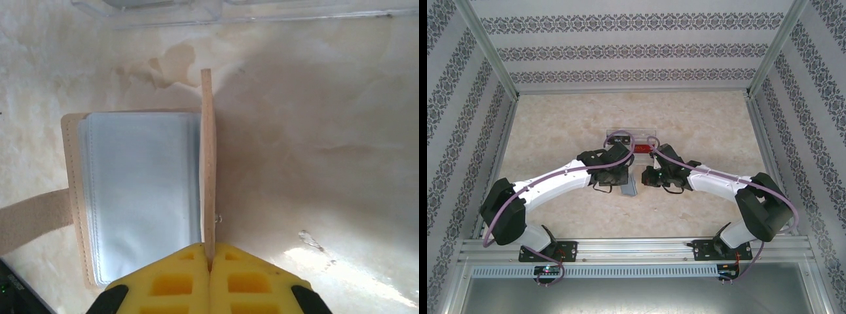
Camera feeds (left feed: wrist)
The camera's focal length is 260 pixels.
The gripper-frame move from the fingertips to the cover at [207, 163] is 0.001 m left, 0.029 m up and 0.018 m forward.
